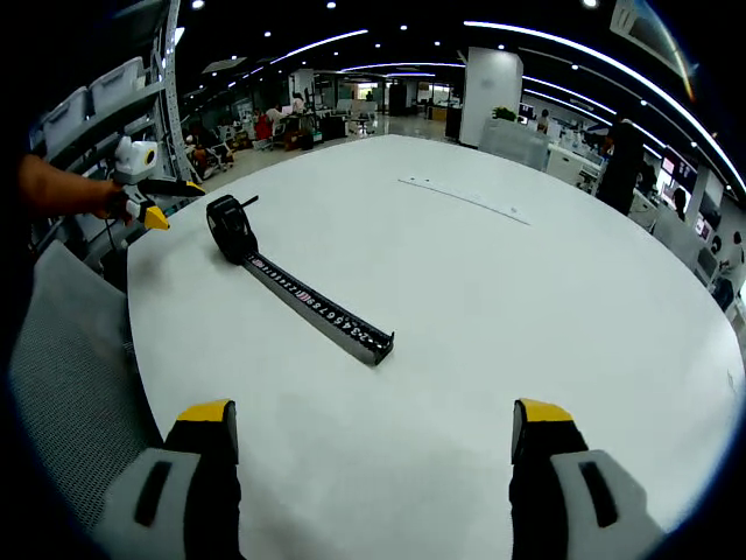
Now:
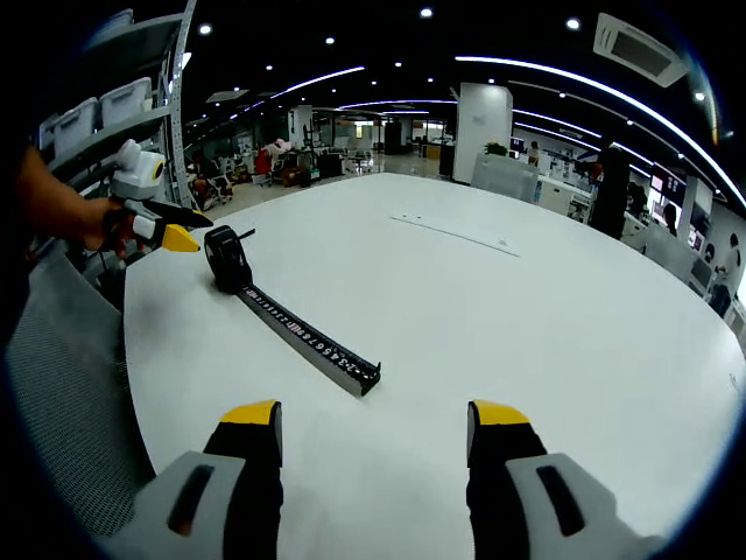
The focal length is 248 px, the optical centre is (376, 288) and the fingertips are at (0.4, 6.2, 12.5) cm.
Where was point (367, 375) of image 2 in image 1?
[380, 345]
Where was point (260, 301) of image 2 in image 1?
[267, 270]
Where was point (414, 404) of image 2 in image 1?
[427, 374]
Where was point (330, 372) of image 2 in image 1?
[342, 342]
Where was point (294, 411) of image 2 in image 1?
[305, 382]
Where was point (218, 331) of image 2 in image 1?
[224, 302]
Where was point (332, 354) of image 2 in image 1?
[344, 323]
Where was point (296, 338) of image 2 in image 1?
[306, 308]
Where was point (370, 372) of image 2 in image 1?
[383, 342]
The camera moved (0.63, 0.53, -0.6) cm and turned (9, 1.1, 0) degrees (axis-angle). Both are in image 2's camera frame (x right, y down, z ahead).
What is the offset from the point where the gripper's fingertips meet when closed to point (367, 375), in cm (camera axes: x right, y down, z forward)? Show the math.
Match in image 1: (380, 345)
Lens distortion: too large to triangulate
Estimated depth ≈ 19.4 cm
Right of the camera ≈ -0.7 cm
Down from the camera ≈ 7.1 cm
Offset = (right, down, depth) - fingertips = (-0.7, 7.1, 19.4) - (0.4, 6.2, 12.5) = (-1.1, 0.9, 6.9) cm
Between the fingers? no
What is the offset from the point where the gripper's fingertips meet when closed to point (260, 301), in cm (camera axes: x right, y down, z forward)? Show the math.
Match in image 1: (267, 270)
Lens distortion: small
With the camera's turn undone = (267, 270) rotated by (-9, -1.1, 0) degrees = (261, 309)
Parallax in y = 309 - 301 = 8 px, too small to triangulate
Estimated depth ≈ 28.0 cm
Right of the camera ≈ -14.2 cm
Down from the camera ≈ 1.6 cm
Offset = (right, down, depth) - fingertips = (-14.2, 1.6, 28.0) - (0.4, 6.2, 12.5) = (-14.6, -4.6, 15.5) cm
Between the fingers? no
